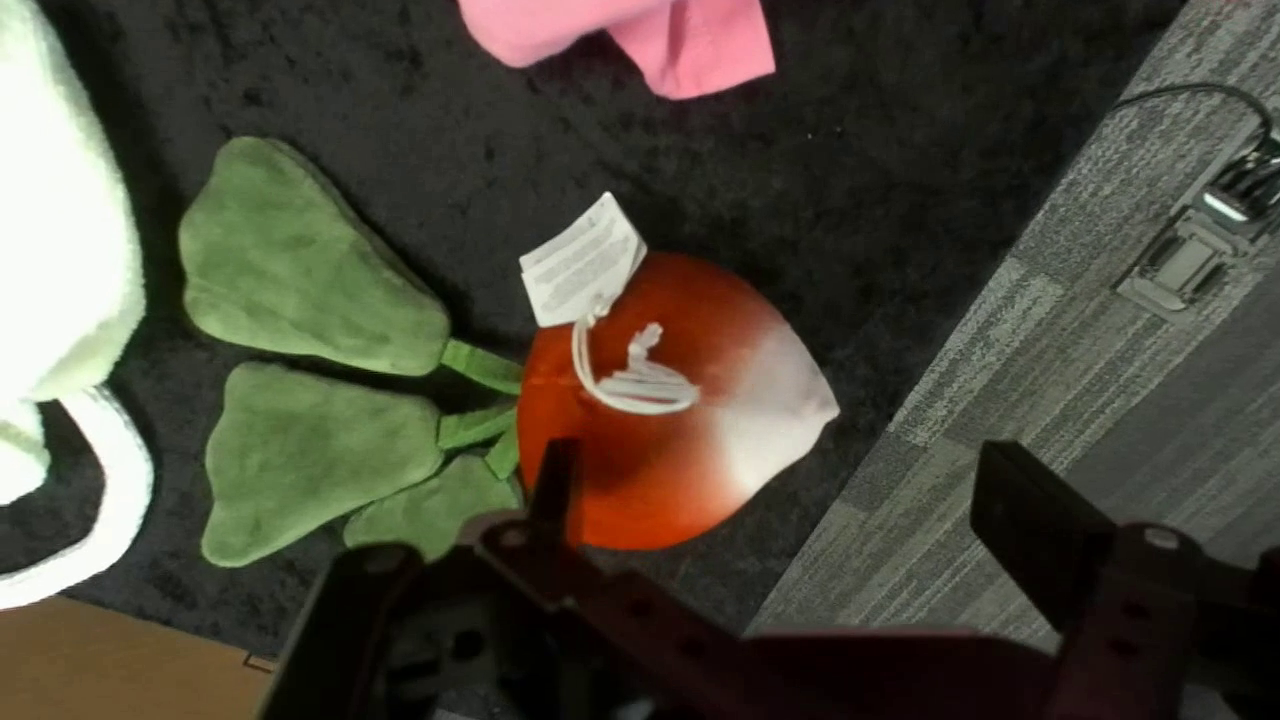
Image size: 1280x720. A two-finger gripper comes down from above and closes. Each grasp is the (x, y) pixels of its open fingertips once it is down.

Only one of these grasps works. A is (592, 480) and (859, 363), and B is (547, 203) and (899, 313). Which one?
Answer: A

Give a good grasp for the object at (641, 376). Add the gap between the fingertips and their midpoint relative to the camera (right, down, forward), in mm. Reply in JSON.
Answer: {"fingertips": [[499, 352], [810, 455]], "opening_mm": 89, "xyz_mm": [5, 11, 195]}

